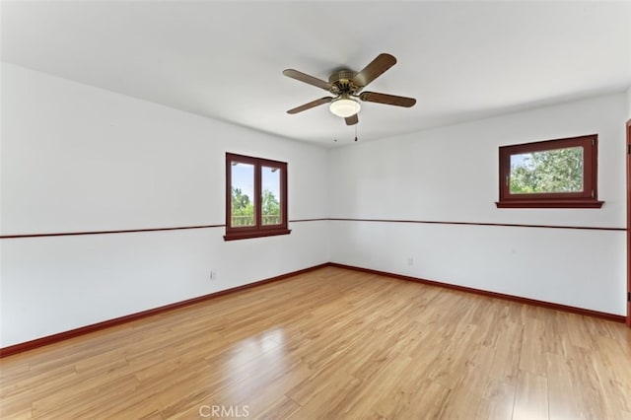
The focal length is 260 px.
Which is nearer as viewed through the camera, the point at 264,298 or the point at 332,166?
the point at 264,298

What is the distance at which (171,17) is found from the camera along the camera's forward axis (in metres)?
1.65

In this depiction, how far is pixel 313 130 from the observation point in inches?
163

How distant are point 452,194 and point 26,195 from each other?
483 centimetres

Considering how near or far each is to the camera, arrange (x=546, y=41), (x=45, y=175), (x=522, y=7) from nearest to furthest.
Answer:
(x=522, y=7) → (x=546, y=41) → (x=45, y=175)

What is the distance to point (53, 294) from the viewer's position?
7.87ft

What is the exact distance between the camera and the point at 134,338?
8.07 feet

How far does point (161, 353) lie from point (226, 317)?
2.51 feet

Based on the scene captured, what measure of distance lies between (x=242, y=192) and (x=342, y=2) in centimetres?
298

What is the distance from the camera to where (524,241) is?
10.9ft

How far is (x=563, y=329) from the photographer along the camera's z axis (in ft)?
8.50

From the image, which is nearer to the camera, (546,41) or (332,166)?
(546,41)

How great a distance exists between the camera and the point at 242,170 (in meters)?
4.04

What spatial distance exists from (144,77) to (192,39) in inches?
34.9

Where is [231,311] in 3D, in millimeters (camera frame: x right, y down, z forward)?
(-995, 1193, 3105)

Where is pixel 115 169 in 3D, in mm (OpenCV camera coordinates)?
(-2097, -430, 2762)

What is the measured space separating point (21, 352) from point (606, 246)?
5747 millimetres

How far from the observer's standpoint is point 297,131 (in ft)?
13.7

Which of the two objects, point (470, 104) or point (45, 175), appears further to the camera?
point (470, 104)

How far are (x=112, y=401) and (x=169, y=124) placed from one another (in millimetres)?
2726

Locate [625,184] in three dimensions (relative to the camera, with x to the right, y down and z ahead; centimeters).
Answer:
(325, -26, 275)

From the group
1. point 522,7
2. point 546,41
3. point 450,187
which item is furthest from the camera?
point 450,187

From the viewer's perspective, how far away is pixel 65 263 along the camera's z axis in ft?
8.08
